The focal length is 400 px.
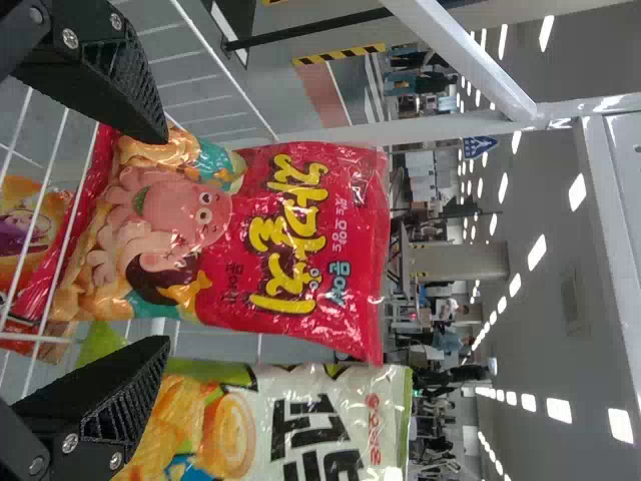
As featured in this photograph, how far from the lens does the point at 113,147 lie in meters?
0.276

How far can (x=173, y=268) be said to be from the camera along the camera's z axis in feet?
0.814

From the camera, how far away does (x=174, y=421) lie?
22.6 centimetres

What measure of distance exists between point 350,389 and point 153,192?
7.28 inches

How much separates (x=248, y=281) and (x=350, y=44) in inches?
124.39

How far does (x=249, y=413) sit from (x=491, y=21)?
10.151 ft

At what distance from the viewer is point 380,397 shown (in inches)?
10.74

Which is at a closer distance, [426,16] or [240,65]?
[426,16]

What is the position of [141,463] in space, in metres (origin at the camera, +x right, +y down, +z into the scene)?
(-0.101, 0.125, 0.216)

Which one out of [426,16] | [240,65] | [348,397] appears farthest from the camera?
[240,65]

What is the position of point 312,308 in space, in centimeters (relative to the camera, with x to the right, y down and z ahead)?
(-0.8, 4.7, 26.6)

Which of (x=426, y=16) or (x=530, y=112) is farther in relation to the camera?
(x=530, y=112)

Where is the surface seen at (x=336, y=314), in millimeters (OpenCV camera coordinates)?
(8, 52, 270)

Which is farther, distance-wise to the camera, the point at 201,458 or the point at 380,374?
the point at 380,374

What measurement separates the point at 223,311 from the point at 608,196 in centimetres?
26.7

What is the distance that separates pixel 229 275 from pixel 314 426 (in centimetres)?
10.9

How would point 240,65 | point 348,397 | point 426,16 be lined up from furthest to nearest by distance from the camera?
point 240,65 → point 348,397 → point 426,16

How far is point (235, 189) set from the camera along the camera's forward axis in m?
0.277

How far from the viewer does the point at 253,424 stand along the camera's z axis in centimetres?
23.5

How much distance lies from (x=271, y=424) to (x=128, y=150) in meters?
0.201

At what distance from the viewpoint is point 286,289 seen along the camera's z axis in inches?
10.42

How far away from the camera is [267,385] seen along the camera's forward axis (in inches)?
9.91

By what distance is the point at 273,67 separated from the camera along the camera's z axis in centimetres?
293.9
